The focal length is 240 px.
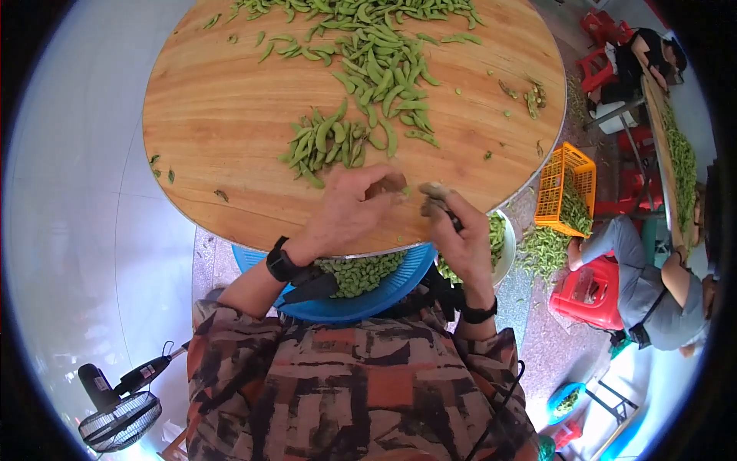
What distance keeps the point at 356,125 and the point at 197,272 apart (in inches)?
54.27

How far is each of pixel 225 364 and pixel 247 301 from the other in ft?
0.303

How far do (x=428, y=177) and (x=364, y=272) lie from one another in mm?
240

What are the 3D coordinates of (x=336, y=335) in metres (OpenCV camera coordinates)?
(-0.038, 0.157, 0.296)

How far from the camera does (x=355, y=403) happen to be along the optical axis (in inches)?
7.44

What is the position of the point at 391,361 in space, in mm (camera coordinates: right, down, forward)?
(32, 172, 250)

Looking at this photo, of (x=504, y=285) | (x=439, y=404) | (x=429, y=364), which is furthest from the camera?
(x=504, y=285)

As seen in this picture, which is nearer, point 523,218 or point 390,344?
point 390,344

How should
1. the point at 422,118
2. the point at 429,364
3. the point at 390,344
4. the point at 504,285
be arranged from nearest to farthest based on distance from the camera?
the point at 429,364 → the point at 390,344 → the point at 422,118 → the point at 504,285

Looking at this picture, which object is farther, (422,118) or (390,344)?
(422,118)

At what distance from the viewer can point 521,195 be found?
1.066 metres

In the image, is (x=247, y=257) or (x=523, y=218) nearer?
(x=247, y=257)

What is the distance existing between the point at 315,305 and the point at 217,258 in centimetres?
104.5

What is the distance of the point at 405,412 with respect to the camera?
0.177m

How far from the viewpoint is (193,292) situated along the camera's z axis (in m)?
1.157

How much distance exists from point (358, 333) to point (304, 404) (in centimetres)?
13.6

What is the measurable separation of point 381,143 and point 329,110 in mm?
98

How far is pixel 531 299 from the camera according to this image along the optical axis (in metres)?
1.047

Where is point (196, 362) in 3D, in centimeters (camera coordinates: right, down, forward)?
(-21.6, 18.3, 20.3)

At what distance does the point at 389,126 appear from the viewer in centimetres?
33.4

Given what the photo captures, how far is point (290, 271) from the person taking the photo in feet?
0.874

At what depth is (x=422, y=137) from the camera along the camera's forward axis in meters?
0.328

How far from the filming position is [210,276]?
114.0 cm
